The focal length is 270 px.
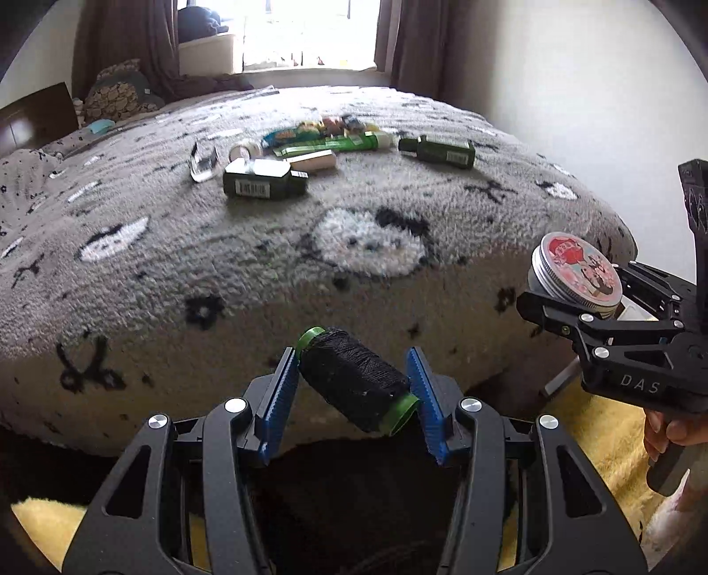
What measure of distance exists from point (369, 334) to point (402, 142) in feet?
0.929

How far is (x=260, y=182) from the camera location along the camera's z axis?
0.223 metres

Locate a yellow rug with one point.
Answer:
(610, 437)

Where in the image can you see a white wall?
(575, 89)

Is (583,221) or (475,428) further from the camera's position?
(583,221)

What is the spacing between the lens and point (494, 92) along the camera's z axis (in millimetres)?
1232

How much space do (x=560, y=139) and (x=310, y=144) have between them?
55.84 inches

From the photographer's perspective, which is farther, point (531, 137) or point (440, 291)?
point (531, 137)

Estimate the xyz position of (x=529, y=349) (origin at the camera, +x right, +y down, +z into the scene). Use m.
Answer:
(0.243, 0.090, 0.315)

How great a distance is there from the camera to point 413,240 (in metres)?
0.205

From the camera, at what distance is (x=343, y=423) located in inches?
9.96

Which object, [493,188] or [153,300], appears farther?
[493,188]

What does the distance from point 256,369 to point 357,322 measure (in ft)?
0.248

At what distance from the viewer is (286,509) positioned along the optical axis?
0.380 meters

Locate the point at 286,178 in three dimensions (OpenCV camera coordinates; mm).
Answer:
(-61, -95, 225)

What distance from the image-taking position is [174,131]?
502mm

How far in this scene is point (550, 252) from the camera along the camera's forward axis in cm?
13.1

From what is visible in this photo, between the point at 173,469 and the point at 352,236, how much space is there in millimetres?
180

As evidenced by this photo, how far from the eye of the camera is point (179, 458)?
0.056 meters
